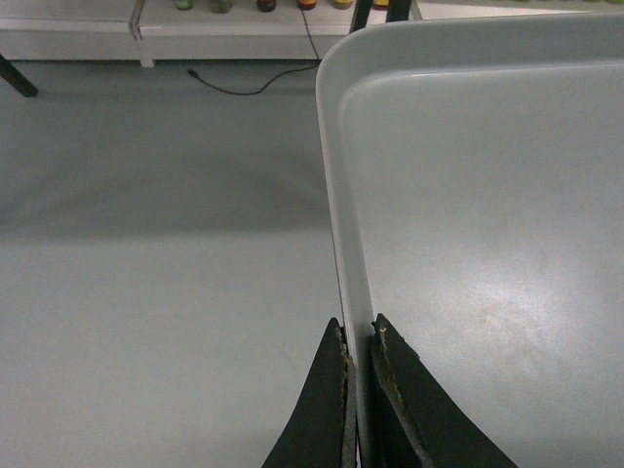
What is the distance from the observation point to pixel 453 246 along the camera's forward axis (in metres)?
0.118

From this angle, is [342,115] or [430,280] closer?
[430,280]

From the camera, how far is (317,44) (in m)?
1.365

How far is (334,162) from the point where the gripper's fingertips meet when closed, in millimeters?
52

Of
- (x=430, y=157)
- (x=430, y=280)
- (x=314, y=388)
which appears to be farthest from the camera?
(x=430, y=157)

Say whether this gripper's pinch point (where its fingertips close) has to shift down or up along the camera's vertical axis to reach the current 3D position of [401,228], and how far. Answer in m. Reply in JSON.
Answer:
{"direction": "up", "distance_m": 0.026}

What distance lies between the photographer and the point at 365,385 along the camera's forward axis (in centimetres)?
8.7

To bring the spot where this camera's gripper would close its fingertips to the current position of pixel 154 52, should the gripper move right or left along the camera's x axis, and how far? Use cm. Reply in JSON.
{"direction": "left", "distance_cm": 56.7}

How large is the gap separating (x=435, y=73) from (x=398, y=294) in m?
0.094

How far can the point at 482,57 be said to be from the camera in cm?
15.1

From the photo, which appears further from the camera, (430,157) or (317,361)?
(430,157)

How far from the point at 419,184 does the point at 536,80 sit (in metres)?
0.071

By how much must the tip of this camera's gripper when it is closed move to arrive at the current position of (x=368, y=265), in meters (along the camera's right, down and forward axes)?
(0.006, -0.015, 0.015)

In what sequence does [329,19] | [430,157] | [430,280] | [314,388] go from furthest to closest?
[329,19] → [430,157] → [430,280] → [314,388]

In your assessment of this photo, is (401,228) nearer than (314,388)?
No

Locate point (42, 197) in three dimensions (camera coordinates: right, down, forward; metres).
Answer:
(-0.767, -0.120, 1.094)

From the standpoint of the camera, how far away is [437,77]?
0.153 m

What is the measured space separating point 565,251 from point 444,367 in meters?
0.053

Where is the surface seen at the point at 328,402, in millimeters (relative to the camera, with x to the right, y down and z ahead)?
(2, 29, 69)

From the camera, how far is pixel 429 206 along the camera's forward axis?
0.126 metres

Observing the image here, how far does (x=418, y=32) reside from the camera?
0.468 ft

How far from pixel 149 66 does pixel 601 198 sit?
5.149 feet

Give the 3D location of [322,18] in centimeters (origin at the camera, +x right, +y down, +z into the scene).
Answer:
(1.7, -75.6, 132.7)

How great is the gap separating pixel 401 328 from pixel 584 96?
119mm

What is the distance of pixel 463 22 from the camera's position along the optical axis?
0.467ft

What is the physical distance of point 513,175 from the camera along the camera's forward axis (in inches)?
5.14
